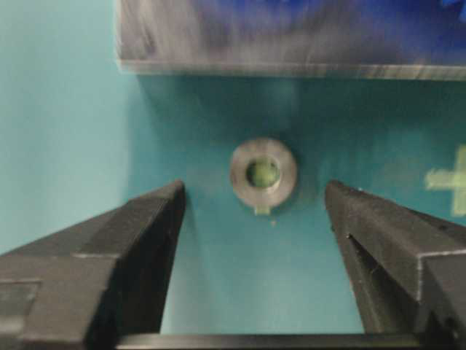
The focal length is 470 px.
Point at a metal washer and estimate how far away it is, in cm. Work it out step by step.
Position in the image: (263, 200)
Edges: (246, 142), (280, 203)
Size in the image = sqrt((280 - 246)^2 + (203 - 142)^2) = 70 px
Real size: about 2.4 cm
Depth = focal length * real size / size in the image = 470 * 2.4 / 70 = 16.1 cm
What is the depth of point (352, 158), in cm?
16.8
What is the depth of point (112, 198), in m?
0.17
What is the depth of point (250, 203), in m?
0.17
